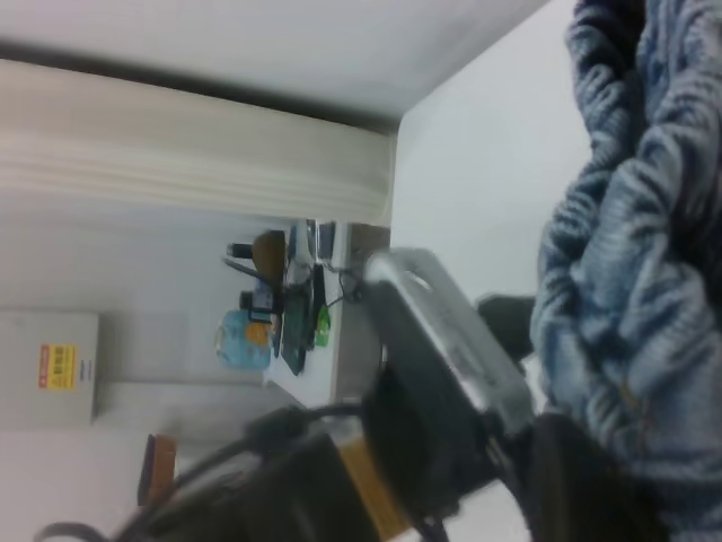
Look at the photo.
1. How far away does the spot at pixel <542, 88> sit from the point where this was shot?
about 0.558 metres
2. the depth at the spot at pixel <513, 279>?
about 0.582 metres
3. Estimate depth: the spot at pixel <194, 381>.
about 3.265 metres
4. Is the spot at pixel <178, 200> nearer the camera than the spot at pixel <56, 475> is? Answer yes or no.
yes
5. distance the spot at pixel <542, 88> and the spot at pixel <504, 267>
about 0.151 metres
